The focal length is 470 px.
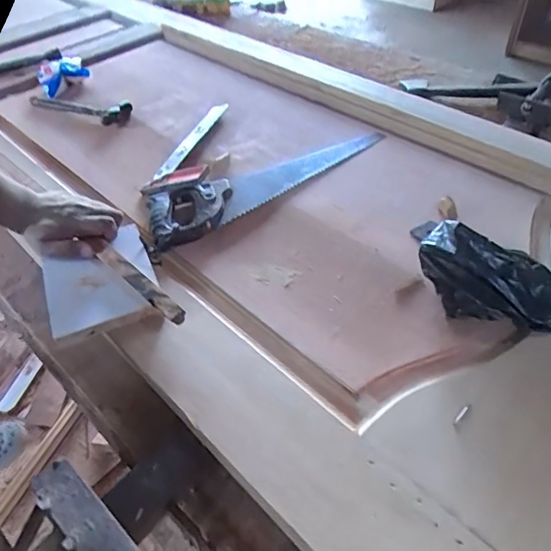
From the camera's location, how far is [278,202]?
30.63 inches

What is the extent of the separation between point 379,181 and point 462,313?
333 millimetres

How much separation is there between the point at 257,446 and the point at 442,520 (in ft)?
0.586

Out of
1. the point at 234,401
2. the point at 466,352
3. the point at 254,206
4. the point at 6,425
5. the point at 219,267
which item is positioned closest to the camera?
the point at 234,401

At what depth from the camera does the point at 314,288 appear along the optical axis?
63.3 cm

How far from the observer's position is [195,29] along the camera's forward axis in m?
1.404

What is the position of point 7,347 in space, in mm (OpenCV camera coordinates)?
(-973, 262, 1721)

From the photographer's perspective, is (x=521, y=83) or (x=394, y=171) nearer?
(x=394, y=171)

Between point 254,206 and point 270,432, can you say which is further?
point 254,206

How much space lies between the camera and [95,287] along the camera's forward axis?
618 millimetres

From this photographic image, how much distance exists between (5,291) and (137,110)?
19.38 inches

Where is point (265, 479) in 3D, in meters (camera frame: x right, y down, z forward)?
(-0.010, 0.192, 0.445)

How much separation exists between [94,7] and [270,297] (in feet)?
5.170

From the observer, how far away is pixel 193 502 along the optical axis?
20.36 inches

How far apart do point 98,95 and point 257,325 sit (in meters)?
0.870

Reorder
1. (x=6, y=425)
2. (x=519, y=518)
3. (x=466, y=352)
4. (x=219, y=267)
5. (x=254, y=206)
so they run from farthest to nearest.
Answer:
(x=6, y=425) > (x=254, y=206) > (x=219, y=267) > (x=466, y=352) > (x=519, y=518)

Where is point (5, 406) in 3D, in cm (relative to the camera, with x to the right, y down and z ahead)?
(-89.4, 43.4, 156.7)

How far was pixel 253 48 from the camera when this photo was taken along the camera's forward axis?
1.310 meters

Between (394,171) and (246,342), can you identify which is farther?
(394,171)

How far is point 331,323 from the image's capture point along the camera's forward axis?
1.929 ft

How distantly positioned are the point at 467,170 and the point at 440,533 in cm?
62.5

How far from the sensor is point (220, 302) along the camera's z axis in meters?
0.633

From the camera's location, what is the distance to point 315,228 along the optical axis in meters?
0.723
